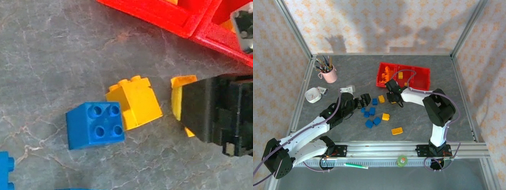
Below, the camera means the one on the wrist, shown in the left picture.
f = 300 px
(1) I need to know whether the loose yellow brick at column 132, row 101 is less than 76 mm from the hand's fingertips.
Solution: No.
